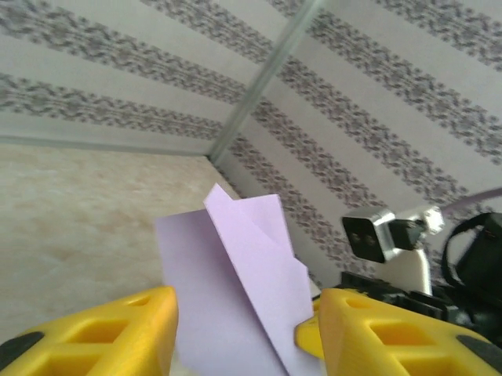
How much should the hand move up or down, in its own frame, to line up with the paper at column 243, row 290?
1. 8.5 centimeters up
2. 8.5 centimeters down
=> 2
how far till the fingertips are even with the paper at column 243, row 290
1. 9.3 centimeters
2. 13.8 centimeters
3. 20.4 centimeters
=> 1
